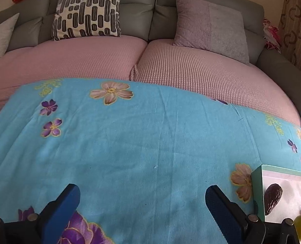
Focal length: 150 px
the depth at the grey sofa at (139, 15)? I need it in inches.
about 28 in

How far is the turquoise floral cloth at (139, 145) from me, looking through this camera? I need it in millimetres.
about 227 mm

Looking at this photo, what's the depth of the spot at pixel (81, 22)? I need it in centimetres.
about 58 cm

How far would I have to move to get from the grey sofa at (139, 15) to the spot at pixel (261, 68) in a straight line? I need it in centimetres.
about 80 cm

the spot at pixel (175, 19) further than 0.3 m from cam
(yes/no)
yes

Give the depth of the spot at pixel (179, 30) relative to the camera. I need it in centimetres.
about 62 cm

